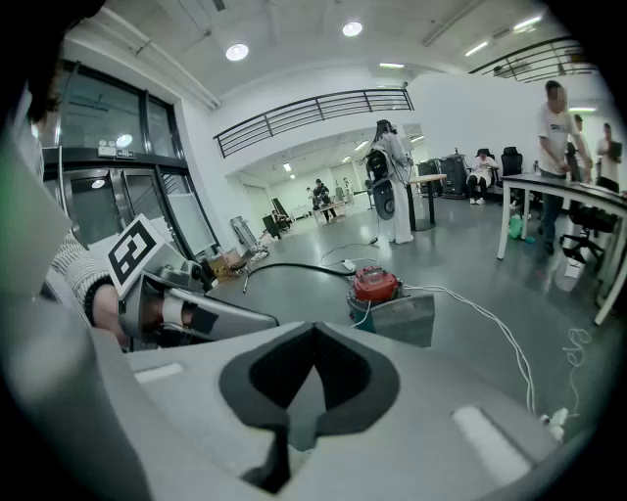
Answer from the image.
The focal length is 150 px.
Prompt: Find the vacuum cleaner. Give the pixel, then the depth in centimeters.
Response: column 374, row 285, 67 centimetres

